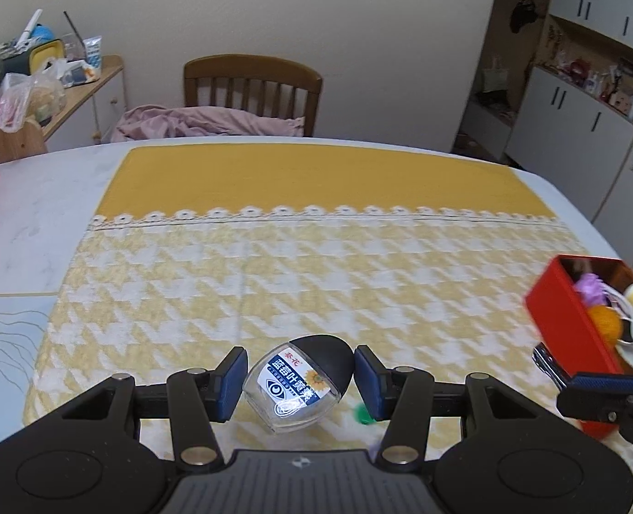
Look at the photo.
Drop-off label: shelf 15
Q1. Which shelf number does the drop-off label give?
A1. Shelf 15

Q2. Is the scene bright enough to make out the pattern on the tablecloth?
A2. Yes, the lighting is bright enough to see the pattern clearly.

Q3. What distance is the red tin seen at x=565, y=306 from the camera at, in millimeters? A rough figure will do.
A3. 256 millimeters

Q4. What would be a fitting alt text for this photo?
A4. A black gripper holds a small clear container with a dark cap above a table with a yellow and white patterned cloth.

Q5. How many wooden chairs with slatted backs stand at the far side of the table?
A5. One

